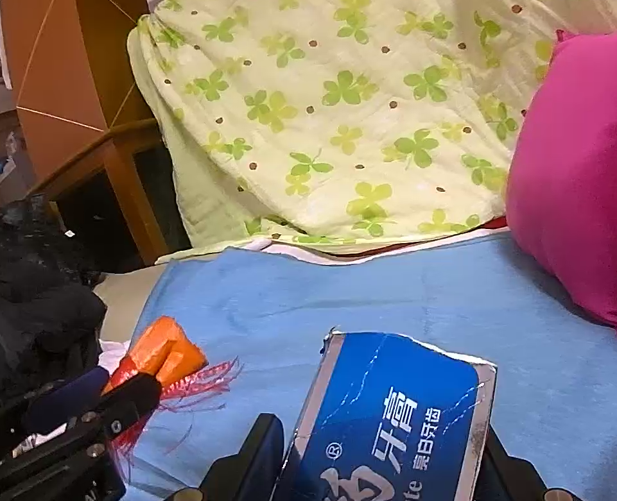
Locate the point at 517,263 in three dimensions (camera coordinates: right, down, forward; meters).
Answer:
(0.302, 0.012, 0.520)

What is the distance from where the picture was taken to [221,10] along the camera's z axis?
0.930 metres

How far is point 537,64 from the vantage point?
577 mm

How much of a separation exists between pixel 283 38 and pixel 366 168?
1.356ft

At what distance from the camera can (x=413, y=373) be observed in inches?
4.06

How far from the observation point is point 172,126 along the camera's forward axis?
3.422 ft

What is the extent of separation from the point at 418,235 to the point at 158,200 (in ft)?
2.375

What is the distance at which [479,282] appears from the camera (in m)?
0.502

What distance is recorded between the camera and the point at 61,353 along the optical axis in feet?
2.076

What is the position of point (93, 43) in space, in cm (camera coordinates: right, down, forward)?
(-61.2, -59.5, 87.3)

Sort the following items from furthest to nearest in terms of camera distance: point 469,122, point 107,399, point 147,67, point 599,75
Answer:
point 147,67 > point 469,122 > point 599,75 > point 107,399

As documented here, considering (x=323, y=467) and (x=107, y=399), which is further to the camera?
(x=107, y=399)

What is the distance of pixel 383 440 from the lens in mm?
92

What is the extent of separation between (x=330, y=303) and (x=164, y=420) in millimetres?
295

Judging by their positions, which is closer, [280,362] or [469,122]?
[280,362]

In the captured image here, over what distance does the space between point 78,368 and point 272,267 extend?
1.447 ft

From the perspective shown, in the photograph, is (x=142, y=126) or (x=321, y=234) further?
(x=142, y=126)

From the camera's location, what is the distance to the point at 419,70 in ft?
2.733

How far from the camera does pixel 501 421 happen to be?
271 millimetres

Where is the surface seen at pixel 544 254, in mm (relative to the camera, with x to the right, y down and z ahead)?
(290, -4, 428)

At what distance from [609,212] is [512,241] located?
0.299 meters

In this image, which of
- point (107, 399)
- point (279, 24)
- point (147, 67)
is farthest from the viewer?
point (147, 67)

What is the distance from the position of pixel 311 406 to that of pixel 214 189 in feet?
3.395
